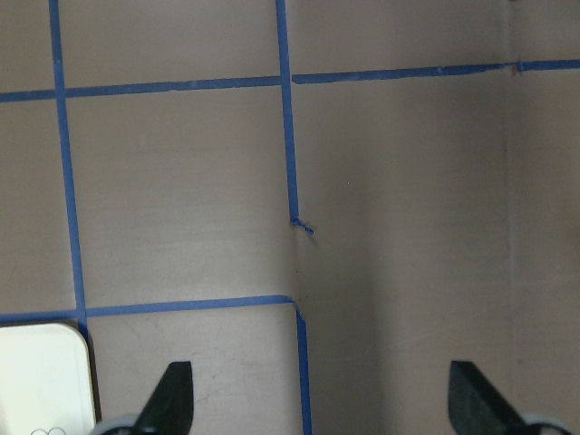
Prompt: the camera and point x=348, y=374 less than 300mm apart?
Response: no

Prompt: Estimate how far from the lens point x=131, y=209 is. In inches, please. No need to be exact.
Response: 18in

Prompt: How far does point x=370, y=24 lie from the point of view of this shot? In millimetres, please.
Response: 448mm

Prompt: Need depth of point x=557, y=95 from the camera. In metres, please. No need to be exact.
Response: 0.46m

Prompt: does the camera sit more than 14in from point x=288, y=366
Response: yes

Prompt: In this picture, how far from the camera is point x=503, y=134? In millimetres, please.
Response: 458mm

